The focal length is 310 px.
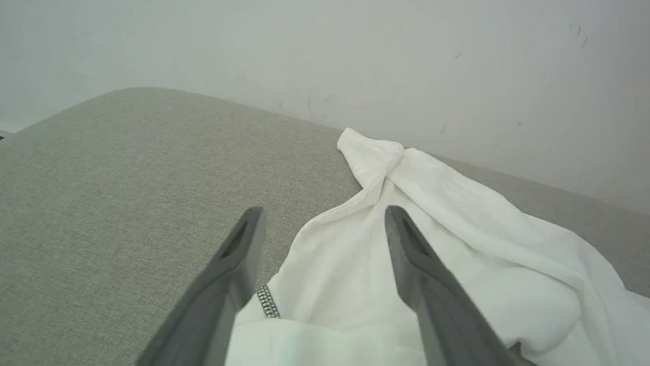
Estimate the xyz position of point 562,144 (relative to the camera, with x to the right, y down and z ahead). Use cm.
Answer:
(43.8, -7.1, 53.5)

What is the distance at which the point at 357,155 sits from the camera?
0.363m

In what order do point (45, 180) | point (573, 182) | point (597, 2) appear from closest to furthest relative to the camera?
point (45, 180) < point (597, 2) < point (573, 182)

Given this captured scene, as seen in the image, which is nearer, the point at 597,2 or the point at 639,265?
the point at 639,265

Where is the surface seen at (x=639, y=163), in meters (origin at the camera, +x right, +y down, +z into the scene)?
(0.587, -0.036, 0.523)

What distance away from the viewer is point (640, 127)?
0.487 metres

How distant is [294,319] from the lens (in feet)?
0.631

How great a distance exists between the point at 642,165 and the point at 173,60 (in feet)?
3.031

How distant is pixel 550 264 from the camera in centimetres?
22.5

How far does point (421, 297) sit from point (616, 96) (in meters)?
0.633

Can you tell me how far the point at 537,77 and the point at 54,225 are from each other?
64.5 centimetres

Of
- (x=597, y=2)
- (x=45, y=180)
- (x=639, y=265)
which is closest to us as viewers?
(x=45, y=180)

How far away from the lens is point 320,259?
0.758 feet

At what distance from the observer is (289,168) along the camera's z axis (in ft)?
1.070

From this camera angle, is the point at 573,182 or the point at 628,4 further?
the point at 573,182

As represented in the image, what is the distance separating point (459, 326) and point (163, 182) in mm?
280

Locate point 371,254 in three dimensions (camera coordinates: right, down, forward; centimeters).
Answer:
(3.7, 5.7, 24.4)

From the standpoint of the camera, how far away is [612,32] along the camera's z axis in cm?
42.0

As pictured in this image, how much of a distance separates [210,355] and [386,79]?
541mm

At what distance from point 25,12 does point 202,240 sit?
29.91 inches

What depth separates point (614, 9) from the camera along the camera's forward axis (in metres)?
0.403

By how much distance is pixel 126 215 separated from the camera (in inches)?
9.54

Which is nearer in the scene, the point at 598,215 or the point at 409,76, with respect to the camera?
the point at 598,215
